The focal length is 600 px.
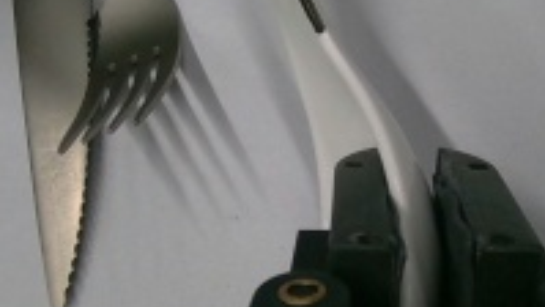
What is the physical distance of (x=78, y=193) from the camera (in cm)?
14.1

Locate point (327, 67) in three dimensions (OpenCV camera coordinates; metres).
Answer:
(0.011, -0.017, 0.118)

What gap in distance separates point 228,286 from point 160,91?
0.050 m

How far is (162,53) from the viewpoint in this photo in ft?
0.481

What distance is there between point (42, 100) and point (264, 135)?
0.193 ft

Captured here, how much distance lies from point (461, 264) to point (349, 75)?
0.045 meters

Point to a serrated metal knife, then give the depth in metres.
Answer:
[50,72], 0.156 metres

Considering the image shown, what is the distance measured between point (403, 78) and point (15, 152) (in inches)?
3.72

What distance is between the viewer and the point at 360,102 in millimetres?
106

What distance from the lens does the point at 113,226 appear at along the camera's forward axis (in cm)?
13.6

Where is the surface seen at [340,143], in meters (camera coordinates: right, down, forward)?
(0.013, -0.002, 0.109)

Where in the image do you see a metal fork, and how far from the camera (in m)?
(124, 31), 0.152 m

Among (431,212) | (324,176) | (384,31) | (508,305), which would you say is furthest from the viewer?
(384,31)

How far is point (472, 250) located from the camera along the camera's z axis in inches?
2.82

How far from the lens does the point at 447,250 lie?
0.084 m

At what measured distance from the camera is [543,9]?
0.123 m

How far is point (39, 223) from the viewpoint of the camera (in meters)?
0.142

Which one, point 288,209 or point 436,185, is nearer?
point 436,185

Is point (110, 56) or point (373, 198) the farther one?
point (110, 56)
